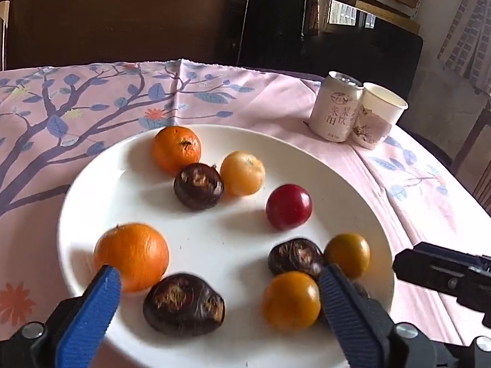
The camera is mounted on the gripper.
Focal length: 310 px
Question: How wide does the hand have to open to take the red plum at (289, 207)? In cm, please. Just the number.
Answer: 4.0

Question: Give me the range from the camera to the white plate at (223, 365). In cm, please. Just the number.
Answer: 15.2

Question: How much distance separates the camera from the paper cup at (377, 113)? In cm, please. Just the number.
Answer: 37.8

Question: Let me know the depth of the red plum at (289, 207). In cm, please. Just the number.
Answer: 23.9

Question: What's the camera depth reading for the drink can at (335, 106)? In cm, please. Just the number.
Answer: 38.0

